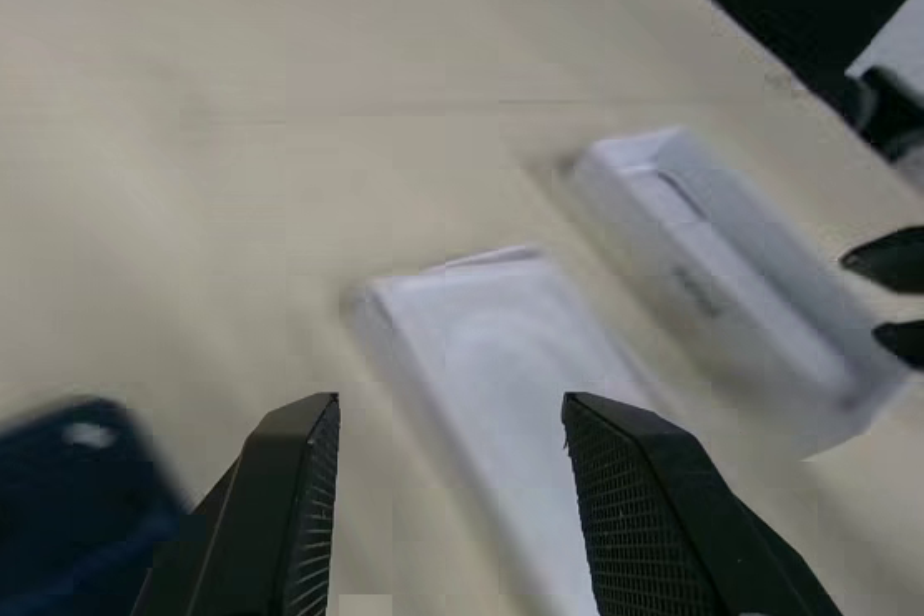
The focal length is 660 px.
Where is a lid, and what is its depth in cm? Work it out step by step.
Position in the image: (708, 273)
Edge pixels: (595, 141), (870, 421)
Size in the image = √((870 - 595)² + (421 - 141)²) = 392 px
Physical size ≈ 18.5 cm
Distance from the camera = focal length · physical size / size in the image = 660 · 18.5 / 392 = 31.1 cm
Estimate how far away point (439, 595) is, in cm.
18.5
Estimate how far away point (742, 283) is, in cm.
33.9
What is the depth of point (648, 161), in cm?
35.5
